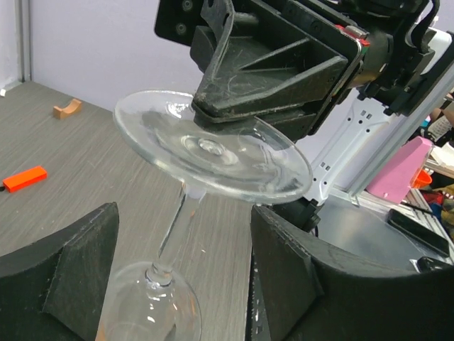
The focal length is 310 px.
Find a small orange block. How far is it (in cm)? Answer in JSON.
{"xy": [26, 177], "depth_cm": 58.5}
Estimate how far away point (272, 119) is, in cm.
14.0
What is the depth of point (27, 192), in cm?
57.6
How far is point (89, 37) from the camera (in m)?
0.80
